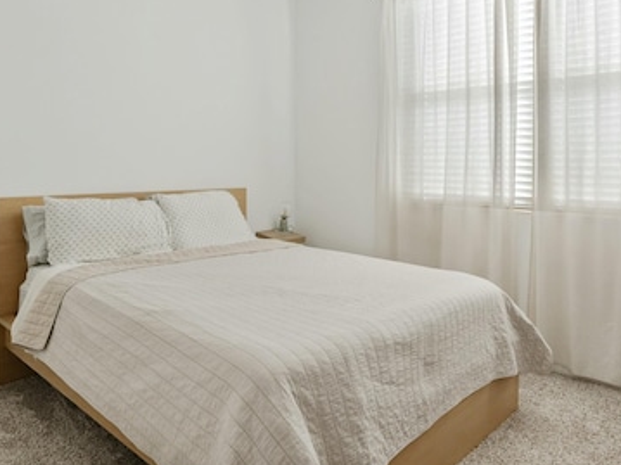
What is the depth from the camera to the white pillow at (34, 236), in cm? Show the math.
Opposite edges: (32, 205), (36, 266)
True span parallel to the image plane ≈ 31.8 cm
Span in the image = √((36 − 32)² + (266 − 205)²) = 61 px
Focal length ≈ 510 px
Depth = focal length × true span / span in the image = 510 × 31.8 / 61 = 265.9 cm
